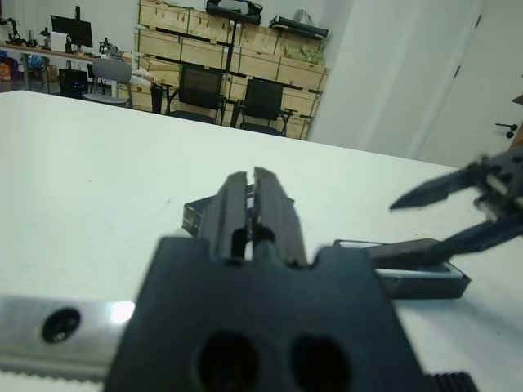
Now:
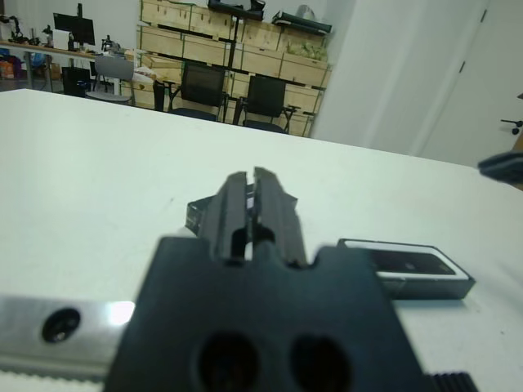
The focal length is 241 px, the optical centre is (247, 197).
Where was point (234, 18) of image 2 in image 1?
[231, 22]
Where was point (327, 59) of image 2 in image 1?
[324, 63]
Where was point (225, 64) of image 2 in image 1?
[223, 68]
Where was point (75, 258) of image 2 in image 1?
[72, 258]
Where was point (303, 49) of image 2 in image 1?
[300, 53]
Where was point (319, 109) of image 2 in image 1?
[315, 113]
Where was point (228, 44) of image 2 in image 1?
[226, 47]
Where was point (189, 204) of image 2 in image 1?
[185, 205]
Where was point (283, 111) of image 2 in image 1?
[280, 114]
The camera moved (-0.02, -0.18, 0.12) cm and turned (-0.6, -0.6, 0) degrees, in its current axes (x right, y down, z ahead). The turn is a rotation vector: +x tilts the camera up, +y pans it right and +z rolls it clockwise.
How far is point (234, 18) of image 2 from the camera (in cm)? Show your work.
Match in image 1: (231, 22)
Lens distortion: small
Corrected for the turn = (231, 22) rotated by (0.6, 0.6, 0) degrees = (233, 18)
Shift in x = 233 − 234 = -1 px, too small to triangulate
Depth ≈ 291.6 cm
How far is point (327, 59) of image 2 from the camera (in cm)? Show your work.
Match in image 1: (324, 63)
Lens distortion: small
Corrected for the turn = (324, 63) rotated by (0.6, 0.6, 0) degrees = (327, 59)
Shift in x = 327 − 327 = 0 px, too small to triangulate
Depth ≈ 295.8 cm
